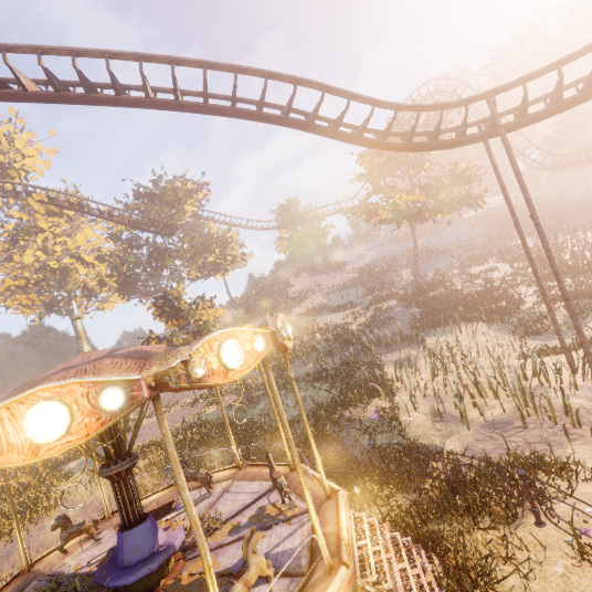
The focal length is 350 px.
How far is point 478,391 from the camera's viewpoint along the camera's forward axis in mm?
12656

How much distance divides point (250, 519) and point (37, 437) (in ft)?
18.8

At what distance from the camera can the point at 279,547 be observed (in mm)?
6312

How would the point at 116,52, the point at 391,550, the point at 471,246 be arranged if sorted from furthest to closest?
the point at 471,246
the point at 116,52
the point at 391,550

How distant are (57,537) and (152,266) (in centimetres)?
2761

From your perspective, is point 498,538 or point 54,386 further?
point 498,538

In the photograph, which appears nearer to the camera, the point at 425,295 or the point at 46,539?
the point at 46,539

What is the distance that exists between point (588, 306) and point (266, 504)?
19178 mm

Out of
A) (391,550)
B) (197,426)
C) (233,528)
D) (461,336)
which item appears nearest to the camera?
(391,550)

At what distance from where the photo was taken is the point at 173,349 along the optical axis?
22.6 feet

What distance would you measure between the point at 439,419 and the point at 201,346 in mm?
10442

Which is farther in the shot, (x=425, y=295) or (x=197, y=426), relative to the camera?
(x=425, y=295)

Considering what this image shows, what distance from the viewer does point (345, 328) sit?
2837 centimetres

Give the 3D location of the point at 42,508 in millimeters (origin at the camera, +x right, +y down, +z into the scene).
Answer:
(-8904, 7457, 11970)

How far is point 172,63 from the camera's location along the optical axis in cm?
1007

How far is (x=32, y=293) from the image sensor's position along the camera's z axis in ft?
126

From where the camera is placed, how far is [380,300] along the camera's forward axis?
34412mm

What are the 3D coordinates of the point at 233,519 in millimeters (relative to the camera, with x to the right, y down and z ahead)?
(-1372, 4857, 7686)

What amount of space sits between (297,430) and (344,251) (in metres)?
56.1

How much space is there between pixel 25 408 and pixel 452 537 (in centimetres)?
772

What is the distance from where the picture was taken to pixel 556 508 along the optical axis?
727 cm

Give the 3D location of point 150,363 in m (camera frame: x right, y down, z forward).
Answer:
(-2.47, 1.15, 5.85)

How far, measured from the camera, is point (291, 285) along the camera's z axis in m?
53.3
